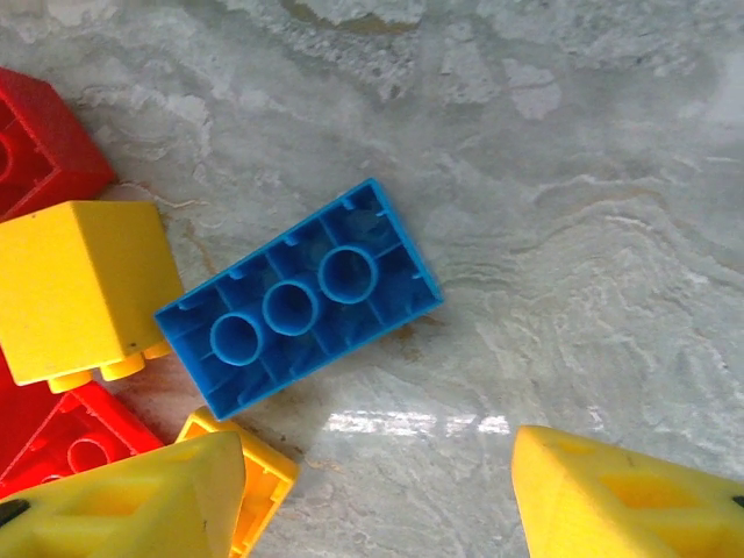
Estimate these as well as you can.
Prompt: Using the yellow lego @ column 88, row 266 as the anchor, say whether the blue lego @ column 344, row 278 is right or left of it in the image.
Response: right

Prompt: Is the yellow block @ column 272, row 473 down or up from the blue lego @ column 344, row 278, going by the image?
Response: down

Prompt: In camera-relative terms, what left/right, up/down and forward/back movement carries the yellow lego @ column 88, row 266 to the position of the yellow block @ column 272, row 473? Give it in centimeters. Count left and down and forward as positive.
Response: [-4.0, 5.2, 1.1]

